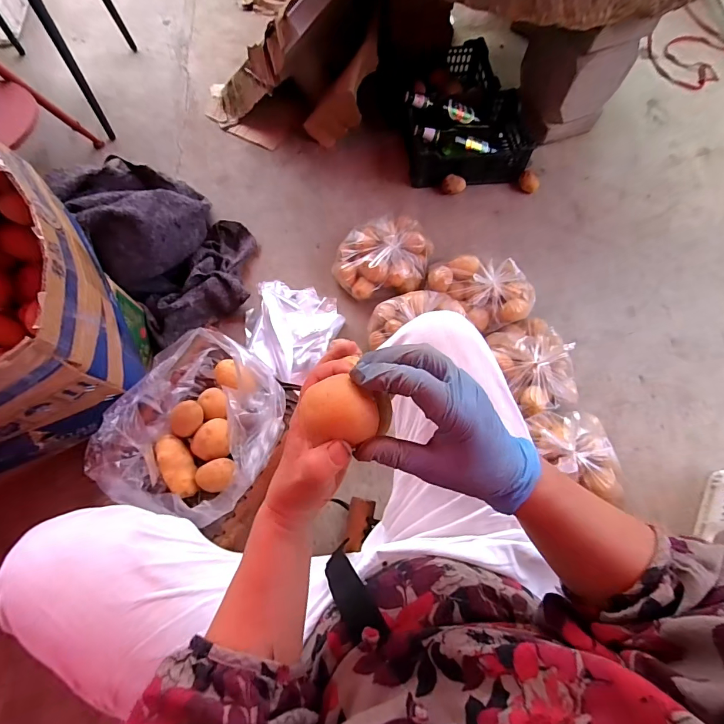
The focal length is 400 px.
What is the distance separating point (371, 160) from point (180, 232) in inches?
24.70

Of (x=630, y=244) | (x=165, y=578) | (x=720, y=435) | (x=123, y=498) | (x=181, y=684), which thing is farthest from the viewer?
(x=630, y=244)

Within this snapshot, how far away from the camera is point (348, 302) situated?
105.2 cm

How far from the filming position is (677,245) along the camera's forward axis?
3.481 ft

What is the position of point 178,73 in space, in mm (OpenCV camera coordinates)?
(-629, -991, 1359)

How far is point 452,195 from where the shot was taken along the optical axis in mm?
1152

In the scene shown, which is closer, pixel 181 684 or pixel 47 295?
pixel 181 684

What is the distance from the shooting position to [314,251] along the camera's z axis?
1.104m

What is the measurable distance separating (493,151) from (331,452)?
1143 mm

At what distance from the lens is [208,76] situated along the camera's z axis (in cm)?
133.5

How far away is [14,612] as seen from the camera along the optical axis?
0.371 metres

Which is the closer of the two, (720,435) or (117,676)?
(117,676)

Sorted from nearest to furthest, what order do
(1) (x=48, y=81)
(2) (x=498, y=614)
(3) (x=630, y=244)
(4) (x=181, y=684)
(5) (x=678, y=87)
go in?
(4) (x=181, y=684) → (2) (x=498, y=614) → (3) (x=630, y=244) → (5) (x=678, y=87) → (1) (x=48, y=81)

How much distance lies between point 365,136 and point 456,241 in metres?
0.462

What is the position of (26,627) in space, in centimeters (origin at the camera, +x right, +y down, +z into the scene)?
(-31.2, 24.7, 36.7)

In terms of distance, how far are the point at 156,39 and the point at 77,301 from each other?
4.812 feet

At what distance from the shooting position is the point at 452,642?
10.91 inches

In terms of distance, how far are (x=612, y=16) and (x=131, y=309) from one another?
1.258 m

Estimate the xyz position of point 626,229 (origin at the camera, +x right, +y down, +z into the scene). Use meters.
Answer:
(0.717, -0.359, 1.070)

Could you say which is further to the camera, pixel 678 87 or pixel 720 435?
pixel 678 87

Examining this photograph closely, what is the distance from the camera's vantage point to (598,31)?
936 mm

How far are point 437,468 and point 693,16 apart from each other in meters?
1.859

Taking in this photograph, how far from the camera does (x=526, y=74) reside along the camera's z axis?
3.860 feet
